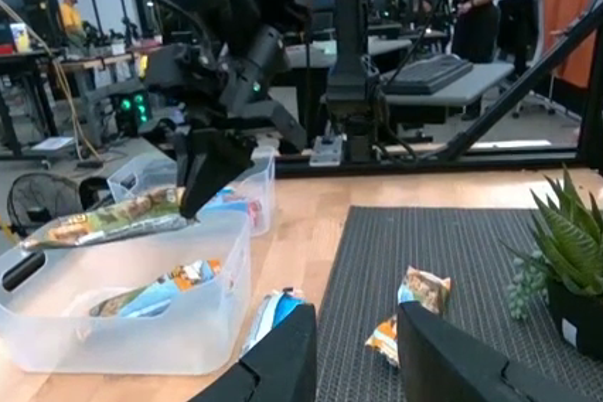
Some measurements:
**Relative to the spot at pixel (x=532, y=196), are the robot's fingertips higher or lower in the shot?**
Lower

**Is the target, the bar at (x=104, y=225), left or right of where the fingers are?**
Left

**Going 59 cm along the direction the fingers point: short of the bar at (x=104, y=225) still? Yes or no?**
No

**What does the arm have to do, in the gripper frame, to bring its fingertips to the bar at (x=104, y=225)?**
Left: 17.4 cm, down: 5.8 cm, forward: 24.3 cm

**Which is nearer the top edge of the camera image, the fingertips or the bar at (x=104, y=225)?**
The bar at (x=104, y=225)

